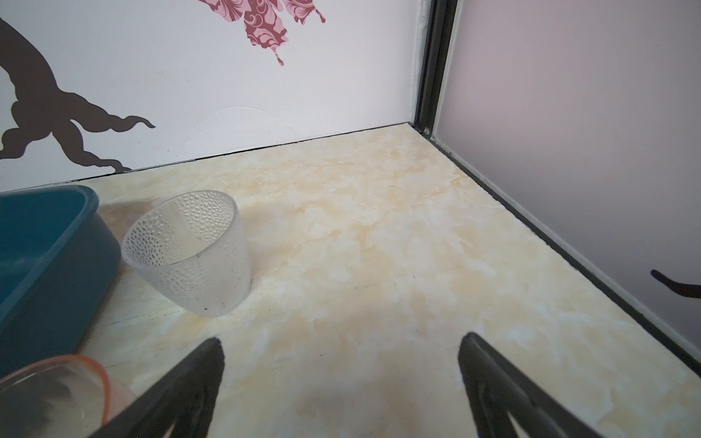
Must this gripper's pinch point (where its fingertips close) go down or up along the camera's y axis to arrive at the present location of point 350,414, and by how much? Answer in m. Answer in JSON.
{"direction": "down", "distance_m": 0.070}

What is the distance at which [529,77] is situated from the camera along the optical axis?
11.39 inches

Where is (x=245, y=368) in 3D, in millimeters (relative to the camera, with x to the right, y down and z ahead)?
(-68, 106, 175)

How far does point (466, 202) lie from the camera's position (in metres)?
0.292

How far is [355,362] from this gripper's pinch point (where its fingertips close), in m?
0.095

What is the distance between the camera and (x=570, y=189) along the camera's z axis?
27.3 cm

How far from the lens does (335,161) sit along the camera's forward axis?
14.79 inches

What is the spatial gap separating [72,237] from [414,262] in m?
0.271

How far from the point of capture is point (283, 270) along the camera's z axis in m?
0.235

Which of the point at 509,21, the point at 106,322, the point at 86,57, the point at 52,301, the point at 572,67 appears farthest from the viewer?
the point at 86,57

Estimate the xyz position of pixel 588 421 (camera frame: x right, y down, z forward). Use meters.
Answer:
(0.146, 0.118, 0.145)

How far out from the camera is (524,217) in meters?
0.330

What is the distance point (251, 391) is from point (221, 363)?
9.2 cm

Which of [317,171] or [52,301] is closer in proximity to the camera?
[52,301]

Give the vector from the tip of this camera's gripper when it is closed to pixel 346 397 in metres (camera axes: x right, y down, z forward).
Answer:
(0.004, 0.064, 0.065)

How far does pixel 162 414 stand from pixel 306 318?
0.140 m

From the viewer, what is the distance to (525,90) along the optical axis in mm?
295

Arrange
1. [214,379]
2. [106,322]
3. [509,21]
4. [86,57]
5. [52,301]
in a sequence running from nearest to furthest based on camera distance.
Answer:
[214,379] < [52,301] < [106,322] < [509,21] < [86,57]

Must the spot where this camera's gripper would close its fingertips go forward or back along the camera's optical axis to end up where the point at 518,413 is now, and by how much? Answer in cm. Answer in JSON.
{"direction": "back", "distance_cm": 2.9}

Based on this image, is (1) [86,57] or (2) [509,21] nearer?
(2) [509,21]

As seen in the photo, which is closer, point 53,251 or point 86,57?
point 53,251

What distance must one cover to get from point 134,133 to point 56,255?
0.317 m

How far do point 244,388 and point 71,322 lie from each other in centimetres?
13.5

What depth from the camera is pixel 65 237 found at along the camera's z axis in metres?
0.175

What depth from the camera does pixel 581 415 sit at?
5.80 inches

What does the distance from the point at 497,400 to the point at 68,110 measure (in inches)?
22.71

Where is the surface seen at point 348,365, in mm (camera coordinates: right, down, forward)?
(5, 103, 173)
